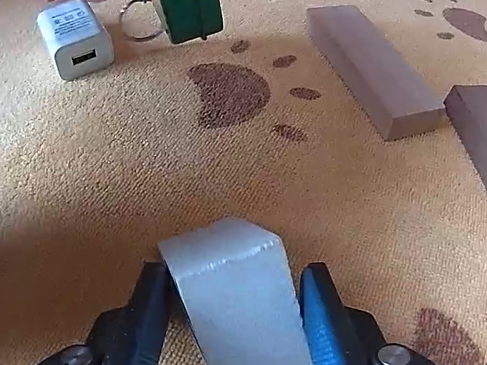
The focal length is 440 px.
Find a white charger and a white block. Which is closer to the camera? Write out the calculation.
White charger: at (80, 48), depth ≈ 19.5 cm
White block: at (229, 268), depth ≈ 10.9 cm
Comparison: 10.9 < 19.5
Answer: white block
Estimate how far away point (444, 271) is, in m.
0.138
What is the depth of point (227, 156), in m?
0.172
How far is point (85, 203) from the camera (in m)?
0.155
